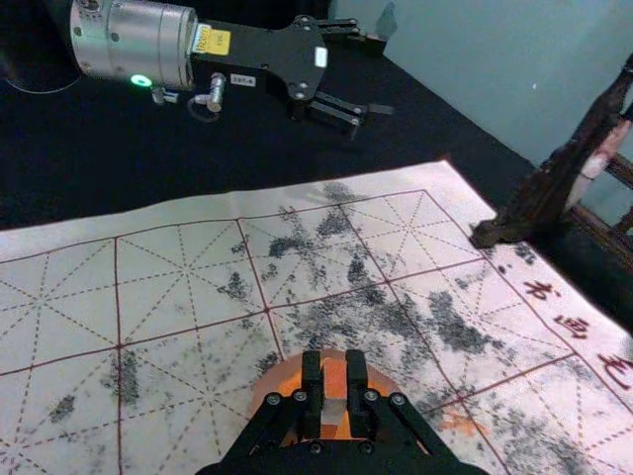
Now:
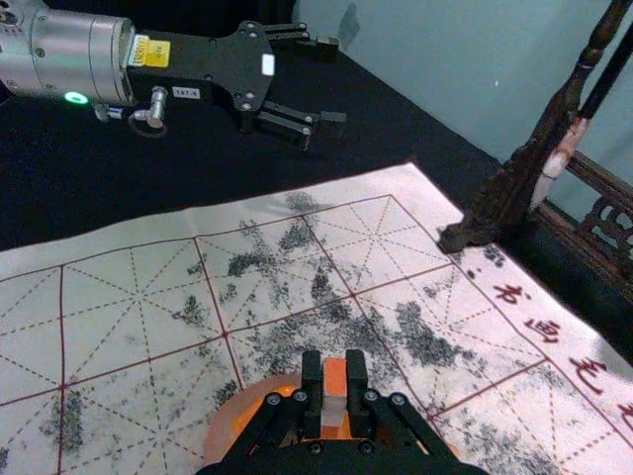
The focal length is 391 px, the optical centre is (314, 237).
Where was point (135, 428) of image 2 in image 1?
[186, 388]
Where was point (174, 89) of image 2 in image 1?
[232, 76]
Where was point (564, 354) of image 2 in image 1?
[592, 350]
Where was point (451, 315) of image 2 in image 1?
[482, 306]
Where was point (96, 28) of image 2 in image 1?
[166, 16]
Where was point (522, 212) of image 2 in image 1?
[556, 212]
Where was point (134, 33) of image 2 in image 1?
[197, 22]
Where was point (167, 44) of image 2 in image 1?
[227, 33]
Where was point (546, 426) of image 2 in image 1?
[572, 415]
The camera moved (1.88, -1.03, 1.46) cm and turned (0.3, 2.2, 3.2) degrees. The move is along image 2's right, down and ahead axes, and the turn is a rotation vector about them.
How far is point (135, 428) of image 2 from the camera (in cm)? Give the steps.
Match in image 1: (186, 388)
Lens distortion: small
Without the rotation = (186, 388) rotated by (-0.3, -2.2, -3.2) degrees = (178, 400)
Parallax in x = 178 − 135 = 43 px
Pixels from centre = 178 − 314 = -136 px
Depth = (focal length × move right − pixels from centre × move ahead) ÷ parallax = (391 × 1.88 − (-136) × 1.46) ÷ 43 = (735.08 − (-198.56)) ÷ 43 = 933.64 ÷ 43 = 21.7 cm
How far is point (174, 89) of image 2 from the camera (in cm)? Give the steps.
Match in image 1: (232, 76)
Lens distortion: small
Without the rotation = (232, 76) rotated by (-0.3, -2.2, -3.2) degrees = (207, 82)
Parallax in x = 207 − 174 = 33 px
Pixels from centre = 207 − 314 = -107 px
Depth = (focal length × move right − pixels from centre × move ahead) ÷ parallax = (391 × 1.88 − (-107) × 1.46) ÷ 33 = (735.08 − (-156.22)) ÷ 33 = 891.3 ÷ 33 = 27.0 cm
